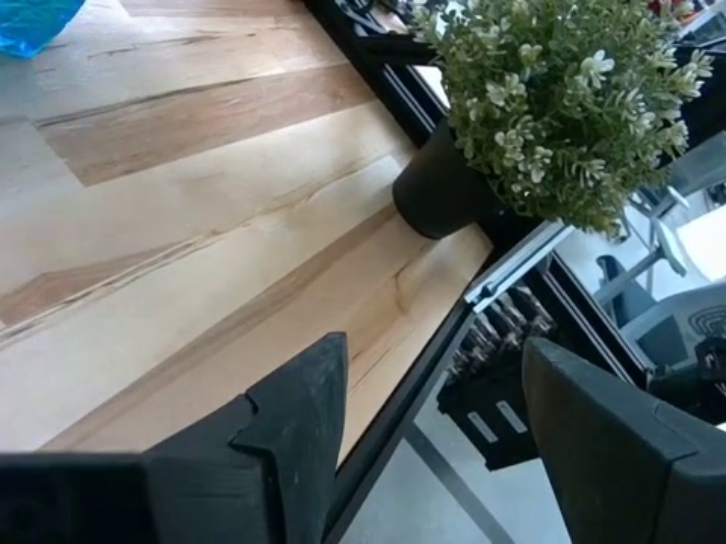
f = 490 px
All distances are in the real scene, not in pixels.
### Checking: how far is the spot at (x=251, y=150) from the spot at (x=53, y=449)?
20.5 centimetres

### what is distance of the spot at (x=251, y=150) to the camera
32.7 centimetres

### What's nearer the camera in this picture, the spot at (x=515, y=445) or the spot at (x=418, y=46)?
the spot at (x=418, y=46)

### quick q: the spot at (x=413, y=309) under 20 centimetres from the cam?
nope

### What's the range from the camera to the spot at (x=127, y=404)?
20.6 centimetres

